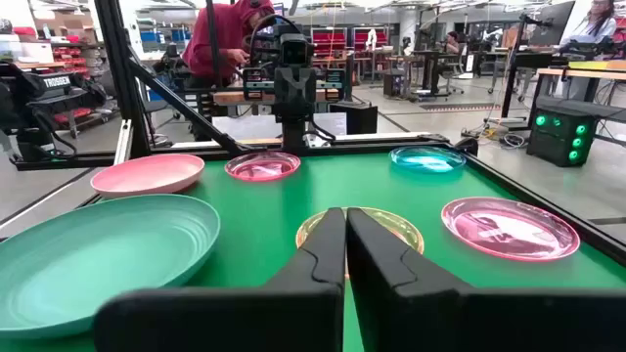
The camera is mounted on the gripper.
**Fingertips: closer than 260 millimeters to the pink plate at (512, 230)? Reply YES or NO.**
NO

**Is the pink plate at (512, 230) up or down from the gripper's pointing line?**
down

